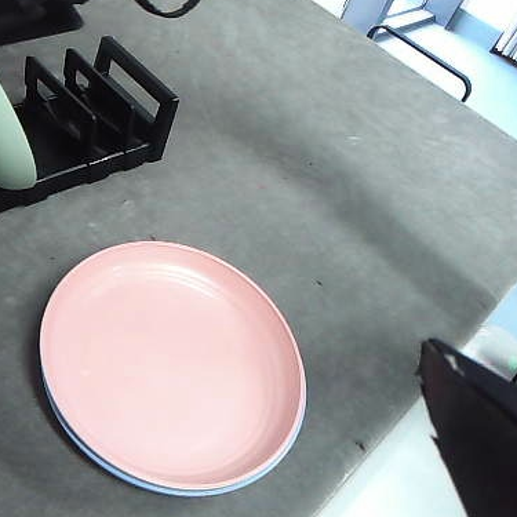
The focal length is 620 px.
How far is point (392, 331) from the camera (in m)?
0.585
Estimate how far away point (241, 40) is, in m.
0.924
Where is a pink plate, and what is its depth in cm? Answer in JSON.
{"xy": [170, 359], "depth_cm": 48.6}
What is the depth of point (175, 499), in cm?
41.8
